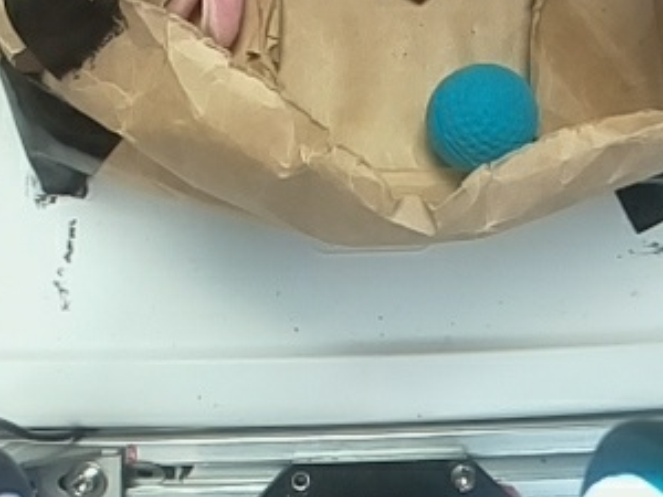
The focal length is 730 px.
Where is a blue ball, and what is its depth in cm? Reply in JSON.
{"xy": [485, 102], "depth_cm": 25.6}
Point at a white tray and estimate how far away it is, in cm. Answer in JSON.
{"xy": [122, 305], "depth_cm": 28.9}
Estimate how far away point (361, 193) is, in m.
0.161
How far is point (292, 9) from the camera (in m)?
0.296
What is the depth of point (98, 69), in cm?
18.4
